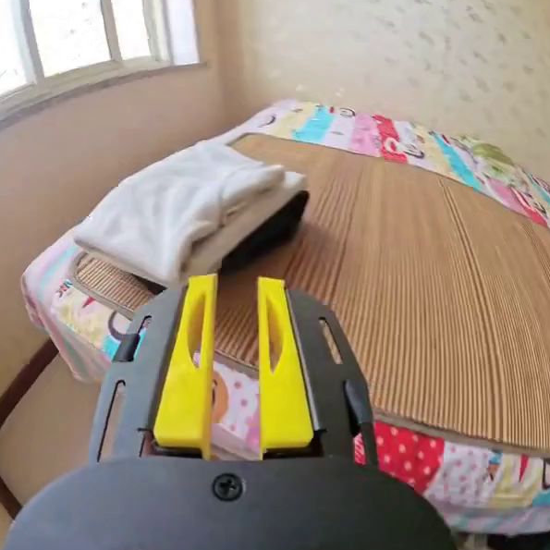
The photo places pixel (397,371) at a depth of 29.3cm.
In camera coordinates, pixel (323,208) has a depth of 55.4cm.
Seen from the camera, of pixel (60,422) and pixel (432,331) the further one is pixel (60,422).
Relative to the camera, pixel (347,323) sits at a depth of 34.5cm.
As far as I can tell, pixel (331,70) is 127.6cm from the camera.
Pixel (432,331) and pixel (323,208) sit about 33.4cm from each other.
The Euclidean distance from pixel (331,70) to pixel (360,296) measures 154.8cm.
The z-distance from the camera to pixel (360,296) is 38.2cm.
